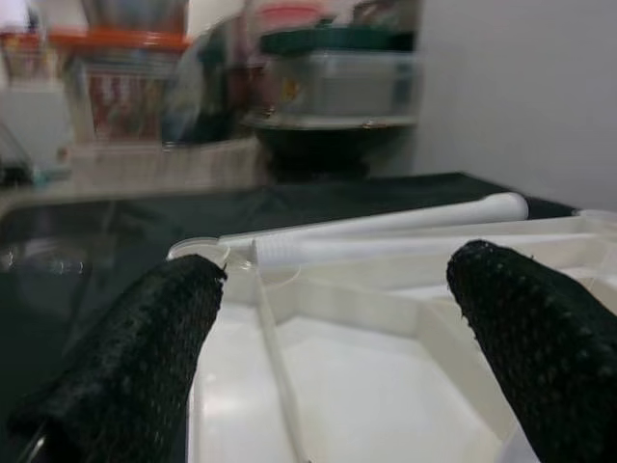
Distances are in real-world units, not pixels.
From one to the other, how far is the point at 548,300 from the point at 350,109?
84.7 cm

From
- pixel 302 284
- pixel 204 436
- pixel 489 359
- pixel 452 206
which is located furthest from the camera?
pixel 452 206

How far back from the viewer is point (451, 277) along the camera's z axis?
10.6 centimetres

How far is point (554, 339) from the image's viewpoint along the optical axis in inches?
2.57

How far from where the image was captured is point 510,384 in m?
0.08

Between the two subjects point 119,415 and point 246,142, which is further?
point 246,142

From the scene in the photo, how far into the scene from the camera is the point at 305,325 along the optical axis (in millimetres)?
299

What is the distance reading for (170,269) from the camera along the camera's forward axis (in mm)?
84

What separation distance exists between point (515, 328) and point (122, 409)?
70mm

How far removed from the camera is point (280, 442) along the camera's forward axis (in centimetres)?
19.4

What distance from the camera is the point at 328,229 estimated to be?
0.42m

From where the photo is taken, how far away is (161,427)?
0.217ft

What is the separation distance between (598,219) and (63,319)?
0.56m

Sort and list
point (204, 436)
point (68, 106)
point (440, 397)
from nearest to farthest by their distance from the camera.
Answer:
point (204, 436) < point (440, 397) < point (68, 106)

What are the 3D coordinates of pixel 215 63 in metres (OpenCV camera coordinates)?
(-0.262, -0.458, 1.079)

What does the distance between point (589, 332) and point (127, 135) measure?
3.712ft

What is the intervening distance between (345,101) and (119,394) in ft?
2.83

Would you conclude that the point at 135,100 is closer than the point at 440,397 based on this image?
No

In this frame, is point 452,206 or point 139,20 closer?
point 452,206

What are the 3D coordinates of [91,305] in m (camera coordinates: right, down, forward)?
(-0.181, 0.063, 0.322)

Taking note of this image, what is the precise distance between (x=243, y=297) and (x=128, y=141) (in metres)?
0.89

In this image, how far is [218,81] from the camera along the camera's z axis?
1101 millimetres

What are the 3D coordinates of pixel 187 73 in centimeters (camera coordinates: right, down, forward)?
(-32.4, -40.9, 103.1)
